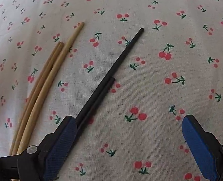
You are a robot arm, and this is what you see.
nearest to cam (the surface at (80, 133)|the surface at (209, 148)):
The surface at (209, 148).
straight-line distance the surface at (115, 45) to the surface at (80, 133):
0.09 m.
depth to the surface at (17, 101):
0.16 m.
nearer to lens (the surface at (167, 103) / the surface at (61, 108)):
The surface at (167, 103).
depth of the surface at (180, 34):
0.14 m.
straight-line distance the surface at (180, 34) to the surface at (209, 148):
0.12 m.
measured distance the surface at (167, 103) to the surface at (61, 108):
0.10 m.
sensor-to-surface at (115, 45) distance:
0.15 m.
